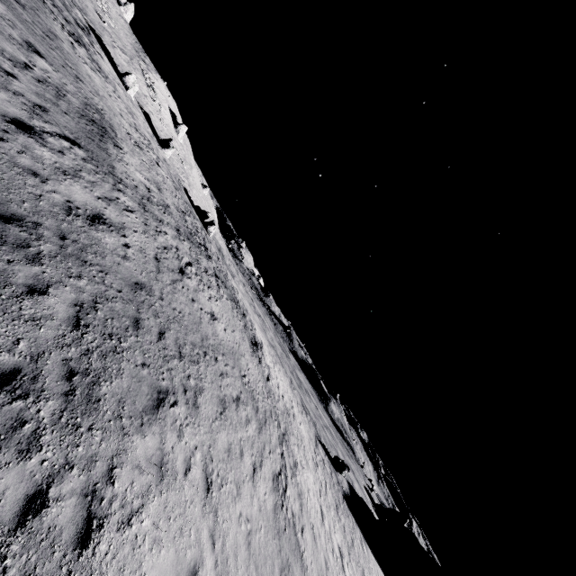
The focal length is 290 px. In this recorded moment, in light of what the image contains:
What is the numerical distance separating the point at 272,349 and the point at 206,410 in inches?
1203

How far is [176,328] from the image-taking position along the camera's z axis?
445 inches

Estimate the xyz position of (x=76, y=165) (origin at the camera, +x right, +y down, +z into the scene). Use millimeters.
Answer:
(-7643, -4449, 10430)

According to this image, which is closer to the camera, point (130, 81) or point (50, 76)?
point (50, 76)

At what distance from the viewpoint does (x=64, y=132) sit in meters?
10.8

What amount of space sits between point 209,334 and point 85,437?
8740 millimetres

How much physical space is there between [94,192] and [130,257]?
2.74 metres

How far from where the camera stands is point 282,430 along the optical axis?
1897 centimetres

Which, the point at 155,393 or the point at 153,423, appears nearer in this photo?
the point at 153,423

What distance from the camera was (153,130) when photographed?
45.0 m

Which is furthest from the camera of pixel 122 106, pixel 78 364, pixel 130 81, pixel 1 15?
pixel 130 81

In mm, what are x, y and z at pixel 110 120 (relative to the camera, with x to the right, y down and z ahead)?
(-10675, -10081, 17297)

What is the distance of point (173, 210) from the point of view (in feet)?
69.8

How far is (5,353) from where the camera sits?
5.05 m

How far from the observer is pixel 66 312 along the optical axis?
264 inches

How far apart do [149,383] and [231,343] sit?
912 cm

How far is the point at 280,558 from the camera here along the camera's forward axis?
35.9 ft

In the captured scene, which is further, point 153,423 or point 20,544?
point 153,423

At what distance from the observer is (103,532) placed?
16.6 ft

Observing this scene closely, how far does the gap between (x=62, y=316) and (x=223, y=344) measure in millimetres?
9587

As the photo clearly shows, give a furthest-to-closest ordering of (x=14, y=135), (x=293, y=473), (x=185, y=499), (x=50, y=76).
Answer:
(x=293, y=473)
(x=50, y=76)
(x=14, y=135)
(x=185, y=499)

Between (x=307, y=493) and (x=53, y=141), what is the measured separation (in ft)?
70.1

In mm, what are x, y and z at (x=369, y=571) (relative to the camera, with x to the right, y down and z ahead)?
(7132, 24864, 25219)
